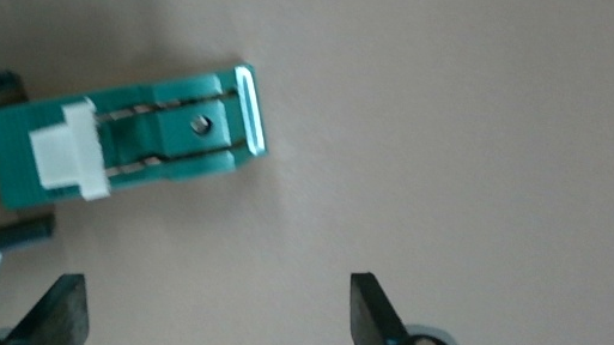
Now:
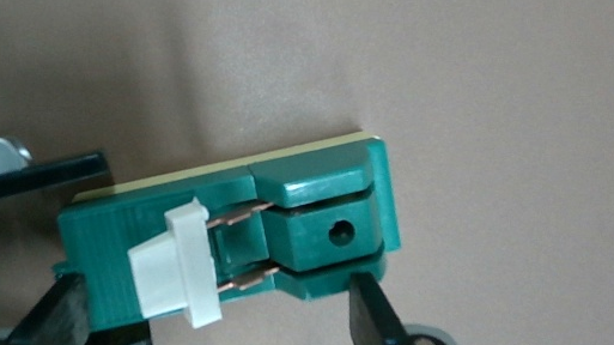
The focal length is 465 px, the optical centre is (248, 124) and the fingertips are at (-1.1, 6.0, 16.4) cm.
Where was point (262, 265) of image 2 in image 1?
[145, 156]
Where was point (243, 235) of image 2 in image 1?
[130, 132]
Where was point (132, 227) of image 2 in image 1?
[39, 124]
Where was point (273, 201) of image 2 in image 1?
[151, 103]
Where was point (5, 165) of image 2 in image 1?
out of view
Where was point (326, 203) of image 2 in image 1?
[191, 103]
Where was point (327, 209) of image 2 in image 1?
[191, 108]
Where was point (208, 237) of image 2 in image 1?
[95, 126]
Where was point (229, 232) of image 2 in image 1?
[118, 129]
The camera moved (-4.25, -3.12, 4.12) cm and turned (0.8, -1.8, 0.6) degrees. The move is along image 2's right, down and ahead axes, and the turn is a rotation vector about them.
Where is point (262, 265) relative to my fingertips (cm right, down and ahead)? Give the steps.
In image 1: (145, 156)
Lens distortion: small
Without the rotation = (145, 156) rotated by (-0.8, 1.8, -0.6) degrees = (160, 163)
Parallax in x = 160 − 262 = -102 px
Pixels from centre = 160 − 248 = -88 px
Depth = (focal length × move right − pixels from centre × move ahead) ÷ parallax = (465 × (-4.25) − (-88) × 4.12) ÷ (-102) = (-1976.25 − (-362.56)) ÷ (-102) = -1613.69 ÷ (-102) = 15.8 cm
Right of the camera = (x − centre x) × depth ÷ focal length = (262 − 248) × 15.8 ÷ 465 = 0.5 cm
Down from the camera = (y − centre y) × depth ÷ focal length = (265 − 124) × 15.8 ÷ 465 = 4.8 cm
From the fingertips = (right, down, depth) − fingertips = (0.5, 4.8, 15.8) − (-1.1, 6.0, 16.4) = (1.6, -1.2, -0.6) cm
Between the fingers? maybe
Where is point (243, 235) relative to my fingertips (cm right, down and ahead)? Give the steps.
In image 1: (130, 132)
Lens distortion: small
Without the rotation = (130, 132) rotated by (-0.8, 1.8, -0.6) degrees = (146, 140)
Parallax in x = 146 − 243 = -97 px
Pixels from centre = 146 − 248 = -102 px
Depth = (focal length × move right − pixels from centre × move ahead) ÷ parallax = (465 × (-4.25) − (-102) × 4.12) ÷ (-97) = (-1976.25 − (-420.24)) ÷ (-97) = -1556.01 ÷ (-97) = 16.0 cm
Right of the camera = (x − centre x) × depth ÷ focal length = (243 − 248) × 16.0 ÷ 465 = -0.2 cm
Down from the camera = (y − centre y) × depth ÷ focal length = (235 − 124) × 16.0 ÷ 465 = 3.8 cm
From the fingertips = (right, down, depth) − fingertips = (-0.2, 3.8, 16.0) − (-1.1, 6.0, 16.4) = (0.9, -2.2, -0.4) cm
Between the fingers? no
